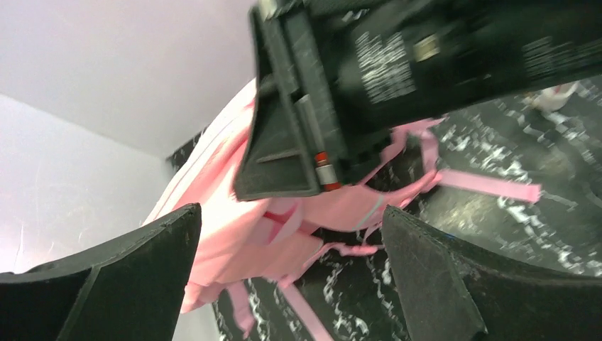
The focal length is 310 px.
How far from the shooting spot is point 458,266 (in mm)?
82

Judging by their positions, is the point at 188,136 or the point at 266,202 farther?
the point at 188,136

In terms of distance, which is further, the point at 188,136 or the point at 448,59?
the point at 188,136

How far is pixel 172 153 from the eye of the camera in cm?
83.6

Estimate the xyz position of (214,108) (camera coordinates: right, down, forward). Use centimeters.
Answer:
(-20.3, -16.4, 77.1)

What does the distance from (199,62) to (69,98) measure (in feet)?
0.870

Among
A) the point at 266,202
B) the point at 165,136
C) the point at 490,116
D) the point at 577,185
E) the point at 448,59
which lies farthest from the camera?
the point at 165,136

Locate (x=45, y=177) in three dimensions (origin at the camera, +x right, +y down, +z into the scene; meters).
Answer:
(-0.436, 0.008, 0.527)

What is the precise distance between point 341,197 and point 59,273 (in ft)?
0.942

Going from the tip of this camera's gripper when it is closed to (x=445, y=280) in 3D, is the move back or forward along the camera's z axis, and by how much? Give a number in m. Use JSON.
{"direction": "back", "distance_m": 0.060}

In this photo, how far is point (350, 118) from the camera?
0.151 metres

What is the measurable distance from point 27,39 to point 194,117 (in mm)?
339

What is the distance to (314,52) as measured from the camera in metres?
0.137

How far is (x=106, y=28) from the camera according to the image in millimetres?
531

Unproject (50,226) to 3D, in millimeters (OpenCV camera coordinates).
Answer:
(-397, 86, 492)

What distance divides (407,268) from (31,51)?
0.677 meters

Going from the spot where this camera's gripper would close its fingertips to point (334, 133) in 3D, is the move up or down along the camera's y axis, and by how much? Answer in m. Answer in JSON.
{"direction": "up", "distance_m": 0.036}

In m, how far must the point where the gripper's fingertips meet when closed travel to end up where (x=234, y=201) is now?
0.085

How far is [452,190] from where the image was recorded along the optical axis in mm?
509

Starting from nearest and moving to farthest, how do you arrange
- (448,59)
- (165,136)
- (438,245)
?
(438,245) < (448,59) < (165,136)

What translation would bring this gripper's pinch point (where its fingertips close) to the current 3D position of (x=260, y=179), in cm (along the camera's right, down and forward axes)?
(-2.0, -1.4, 5.0)

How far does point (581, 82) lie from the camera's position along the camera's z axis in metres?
0.477

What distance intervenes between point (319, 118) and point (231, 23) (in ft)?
1.836

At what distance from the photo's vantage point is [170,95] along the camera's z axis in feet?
2.267

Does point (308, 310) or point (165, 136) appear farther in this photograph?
point (165, 136)

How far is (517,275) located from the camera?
0.064m

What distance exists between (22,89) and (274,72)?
63.5 centimetres
